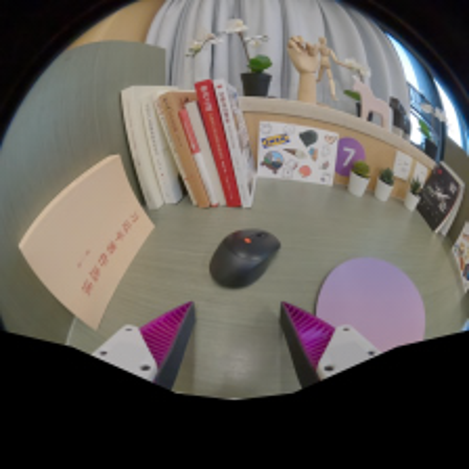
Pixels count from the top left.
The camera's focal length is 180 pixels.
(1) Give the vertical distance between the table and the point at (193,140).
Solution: 5.4 in
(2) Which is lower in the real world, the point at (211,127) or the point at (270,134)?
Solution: the point at (270,134)
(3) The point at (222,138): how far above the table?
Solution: 5.4 in
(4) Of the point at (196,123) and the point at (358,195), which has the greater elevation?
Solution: the point at (196,123)
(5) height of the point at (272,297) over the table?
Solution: 0.0 in
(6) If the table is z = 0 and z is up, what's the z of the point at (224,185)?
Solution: 1.9 in
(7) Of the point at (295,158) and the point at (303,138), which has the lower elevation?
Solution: the point at (295,158)
